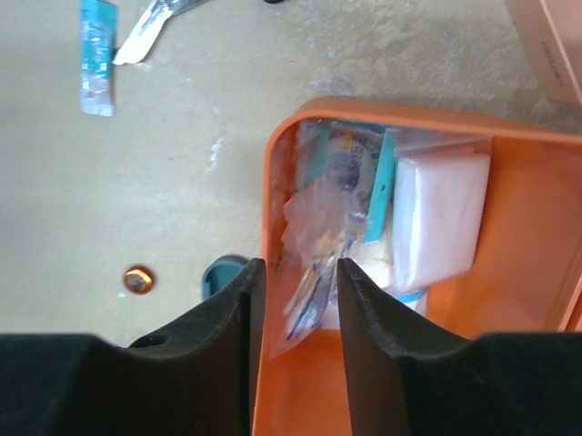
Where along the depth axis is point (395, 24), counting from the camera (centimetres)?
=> 26.0 cm from the camera.
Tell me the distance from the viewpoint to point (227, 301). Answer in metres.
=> Roughly 0.100 m from the viewpoint.
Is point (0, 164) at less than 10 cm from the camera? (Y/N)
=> N
